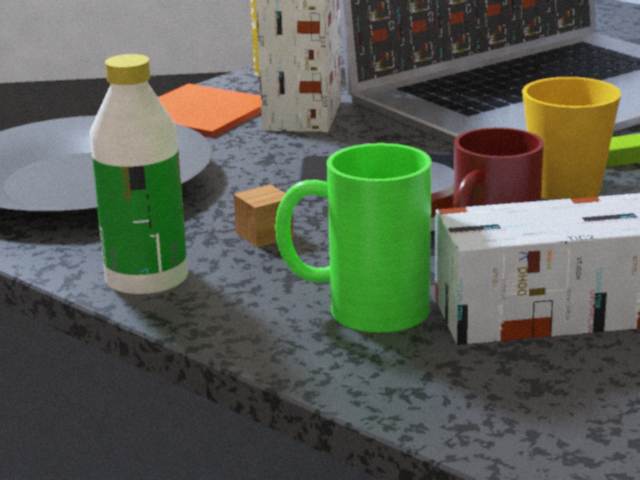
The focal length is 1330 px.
> I want the one farther from the camera, the mug near (371, 235) or the laptop near (476, 59).
1. the laptop
2. the mug
1
> How far would I have to move to get from the mug near (371, 235) to the tile near (210, 108) in a straight line?
1. 24.2 centimeters
2. 48.9 centimeters
3. 12.0 centimeters
2
> How much is the width of the mug near (371, 235)?
1. 6.1 centimeters
2. 10.5 centimeters
2
